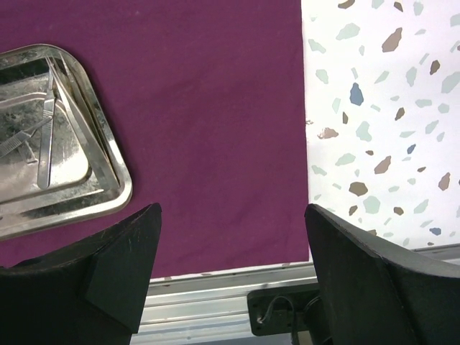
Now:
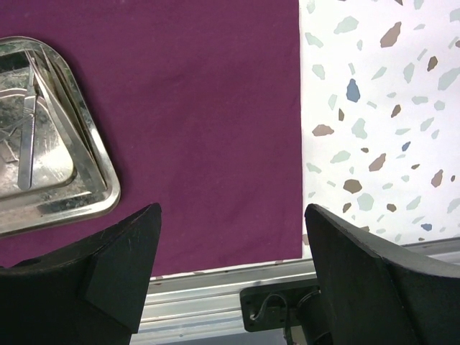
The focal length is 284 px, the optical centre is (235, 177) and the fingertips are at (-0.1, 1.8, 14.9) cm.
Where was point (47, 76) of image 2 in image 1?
[65, 81]
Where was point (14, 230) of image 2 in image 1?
[33, 228]
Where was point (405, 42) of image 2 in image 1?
[406, 46]
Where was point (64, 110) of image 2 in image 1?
[80, 111]
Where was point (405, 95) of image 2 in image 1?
[408, 98]
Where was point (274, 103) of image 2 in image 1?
[279, 106]
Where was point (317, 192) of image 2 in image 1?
[323, 194]
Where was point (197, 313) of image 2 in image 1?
[204, 316]
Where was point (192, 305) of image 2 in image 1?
[199, 307]
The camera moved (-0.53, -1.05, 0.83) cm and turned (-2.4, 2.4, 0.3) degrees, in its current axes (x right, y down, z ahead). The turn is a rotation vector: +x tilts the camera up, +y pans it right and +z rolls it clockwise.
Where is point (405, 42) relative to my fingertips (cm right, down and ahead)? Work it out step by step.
Same point in image 1: (406, 46)
Lens distortion: small
Corrected for the turn = (406, 46) rotated by (2.4, -2.4, -0.3) degrees = (393, 34)
Parallax in x = 393 - 405 = -12 px
Pixels from centre = 393 - 235 = 158 px
Depth = (focal length * move right - pixels from centre * move ahead) / parallax = (284 * (-0.53) - 158 * 0.83) / (-12) = (-150.52 - 131.14) / (-12) = -281.66 / (-12) = 23.5 cm
Right of the camera ~ 14.2 cm
Down from the camera ~ -11.4 cm
Offset = (right, down, depth) - fingertips = (14.2, -11.4, 23.5) - (-0.1, 1.8, 14.9) = (14.3, -13.2, 8.6) cm
Is that point where the fingertips would close? no
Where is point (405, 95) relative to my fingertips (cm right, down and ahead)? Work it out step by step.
Same point in image 1: (408, 98)
Lens distortion: small
Corrected for the turn = (408, 98) rotated by (2.4, -2.4, -0.3) degrees = (394, 86)
Parallax in x = 394 - 405 = -11 px
Pixels from centre = 394 - 235 = 159 px
Depth = (focal length * move right - pixels from centre * move ahead) / parallax = (284 * (-0.53) - 159 * 0.83) / (-11) = (-150.52 - 131.97) / (-11) = -282.49 / (-11) = 25.7 cm
Right of the camera ~ 15.6 cm
Down from the camera ~ -7.5 cm
Offset = (right, down, depth) - fingertips = (15.6, -7.5, 25.7) - (-0.1, 1.8, 14.9) = (15.7, -9.3, 10.8) cm
Is that point where the fingertips would close? no
